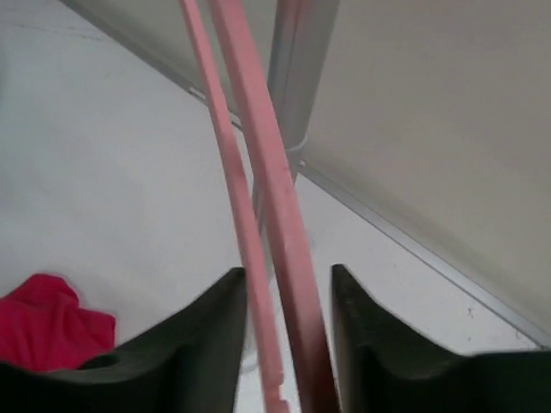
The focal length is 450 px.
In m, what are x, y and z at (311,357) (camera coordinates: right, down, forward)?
(0.009, 0.036, 0.104)

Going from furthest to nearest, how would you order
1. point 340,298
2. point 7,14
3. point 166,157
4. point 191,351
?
point 7,14, point 166,157, point 340,298, point 191,351

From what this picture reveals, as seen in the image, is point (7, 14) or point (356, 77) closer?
point (356, 77)

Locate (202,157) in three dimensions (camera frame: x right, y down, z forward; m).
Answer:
(-0.113, -0.077, 0.715)

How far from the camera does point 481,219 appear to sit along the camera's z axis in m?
0.598

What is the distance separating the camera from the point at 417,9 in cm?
44.4

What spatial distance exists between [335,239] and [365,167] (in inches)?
4.68

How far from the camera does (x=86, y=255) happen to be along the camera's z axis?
61.1 cm

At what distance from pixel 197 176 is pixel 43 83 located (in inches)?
11.45

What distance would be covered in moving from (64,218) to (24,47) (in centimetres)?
33.1

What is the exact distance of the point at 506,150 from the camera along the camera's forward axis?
49.7 cm

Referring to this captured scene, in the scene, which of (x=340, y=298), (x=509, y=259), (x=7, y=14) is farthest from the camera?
(x=7, y=14)

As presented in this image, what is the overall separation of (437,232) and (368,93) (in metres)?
0.249

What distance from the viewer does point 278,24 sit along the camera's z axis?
14.9 cm

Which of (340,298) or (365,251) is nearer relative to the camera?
(340,298)

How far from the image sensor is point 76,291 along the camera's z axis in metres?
0.587

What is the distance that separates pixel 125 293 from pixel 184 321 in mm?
536

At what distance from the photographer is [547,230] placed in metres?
0.540

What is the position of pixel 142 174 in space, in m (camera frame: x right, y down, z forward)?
(-0.197, -0.048, 0.684)

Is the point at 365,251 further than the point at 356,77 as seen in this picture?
Yes

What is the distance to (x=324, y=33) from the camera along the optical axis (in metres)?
0.148

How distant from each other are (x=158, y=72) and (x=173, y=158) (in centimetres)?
17.8

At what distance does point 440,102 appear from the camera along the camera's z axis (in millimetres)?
504
